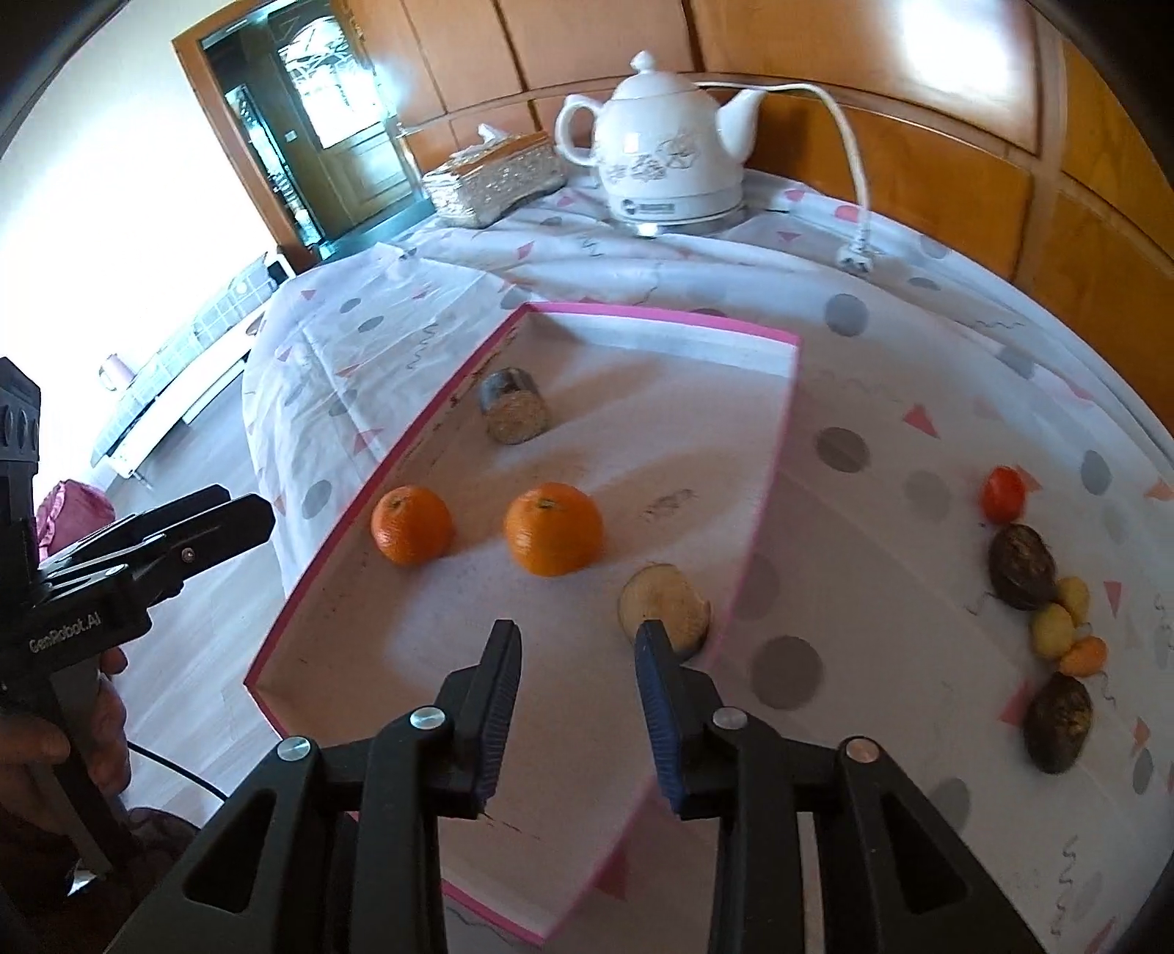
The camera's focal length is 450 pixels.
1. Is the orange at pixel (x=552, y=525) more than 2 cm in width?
Yes
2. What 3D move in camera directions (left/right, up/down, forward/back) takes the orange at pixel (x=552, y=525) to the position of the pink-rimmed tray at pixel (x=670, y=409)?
6.1 cm to the right; 6.2 cm up; 6.3 cm forward
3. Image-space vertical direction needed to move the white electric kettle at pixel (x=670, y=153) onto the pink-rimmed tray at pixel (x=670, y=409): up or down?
Down
